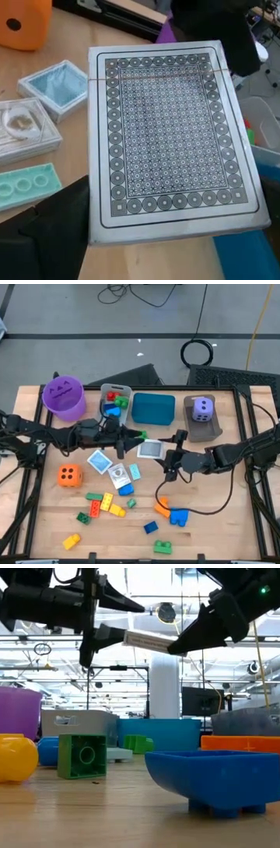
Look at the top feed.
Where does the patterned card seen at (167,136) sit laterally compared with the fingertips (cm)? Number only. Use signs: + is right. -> -0.3
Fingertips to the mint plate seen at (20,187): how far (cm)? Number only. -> 17.6
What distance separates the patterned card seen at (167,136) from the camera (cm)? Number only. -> 10.4
